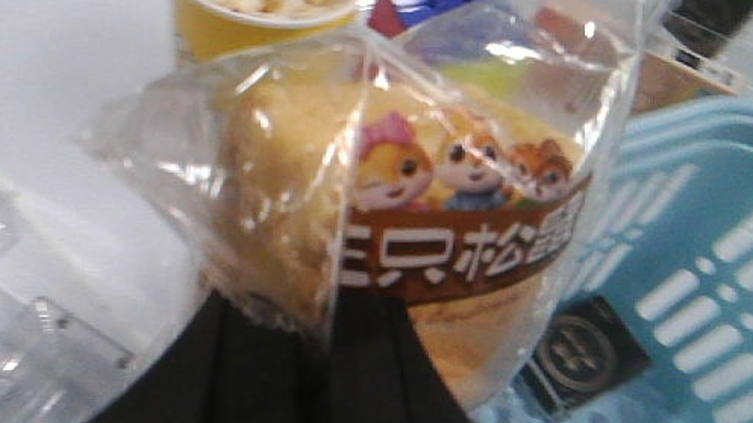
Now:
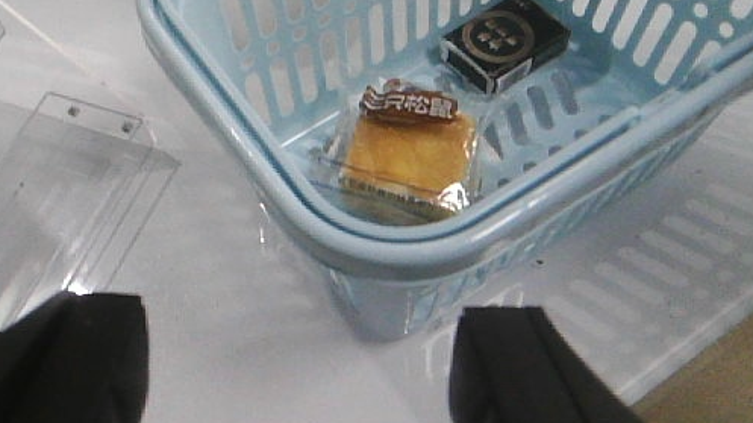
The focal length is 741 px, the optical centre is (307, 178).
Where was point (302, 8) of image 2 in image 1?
hidden
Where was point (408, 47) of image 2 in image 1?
hidden
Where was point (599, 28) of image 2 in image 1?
[683, 367]
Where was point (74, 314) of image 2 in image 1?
on the gripper
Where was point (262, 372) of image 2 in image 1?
out of view
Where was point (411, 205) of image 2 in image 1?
out of view
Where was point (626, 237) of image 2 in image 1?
out of view
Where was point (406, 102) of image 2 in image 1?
out of view
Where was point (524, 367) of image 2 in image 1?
on the gripper
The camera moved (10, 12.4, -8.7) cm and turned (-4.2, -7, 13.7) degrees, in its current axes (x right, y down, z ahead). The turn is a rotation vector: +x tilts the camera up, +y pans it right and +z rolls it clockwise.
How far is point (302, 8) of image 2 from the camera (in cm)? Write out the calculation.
Match in image 1: hidden, so can't triangulate
Estimated depth ~ 44.7 cm
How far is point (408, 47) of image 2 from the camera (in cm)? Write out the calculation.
Match in image 1: hidden, so can't triangulate
Estimated depth ~ 53.0 cm
